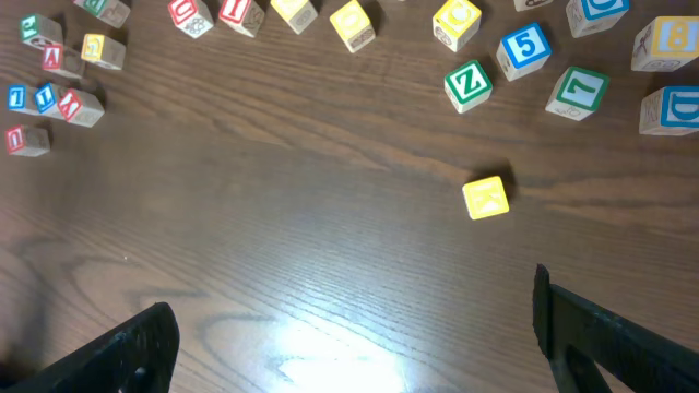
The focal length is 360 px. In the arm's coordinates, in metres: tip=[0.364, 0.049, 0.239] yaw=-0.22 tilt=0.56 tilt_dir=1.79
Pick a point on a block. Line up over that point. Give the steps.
Block: pixel (581, 85)
Where the gripper would land: (415, 252)
Offset right in the image ≈ 0.133 m
Offset up in the image ≈ 0.135 m
Image right, in the arm's axes = (cos(yaw), sin(yaw)) = (cos(-0.22), sin(-0.22)) = (0.976, -0.218)
Image up, in the arm's axes = (-sin(yaw), cos(yaw)) = (0.218, 0.976)
Move = offset right × image right + offset up × image up = 0.133 × (0.976, -0.218) + 0.135 × (0.218, 0.976) = (0.159, 0.103) m
Target = tip + move = (0.364, 0.049) + (0.159, 0.103) = (0.523, 0.152) m
Length of the move = √(0.159² + 0.103²) = 0.189 m
Lined up already (within 0.02 m)? 0.189 ≥ 0.02, so no
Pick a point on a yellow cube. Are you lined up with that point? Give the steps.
Yellow cube: pixel (484, 191)
Where the gripper would land: (415, 252)
Offset right in the image ≈ 0.059 m
Offset up in the image ≈ 0.054 m
Image right, in the arm's axes = (cos(yaw), sin(yaw)) = (cos(-0.22), sin(-0.22)) = (0.976, -0.218)
Image up, in the arm's axes = (-sin(yaw), cos(yaw)) = (0.218, 0.976)
Move = offset right × image right + offset up × image up = 0.059 × (0.976, -0.218) + 0.054 × (0.218, 0.976) = (0.069, 0.040) m
Target = tip + move = (0.364, 0.049) + (0.069, 0.040) = (0.433, 0.089) m
Length of the move = √(0.069² + 0.040²) = 0.080 m
Lined up (within 0.02 m)? 0.080 ≥ 0.02, so no
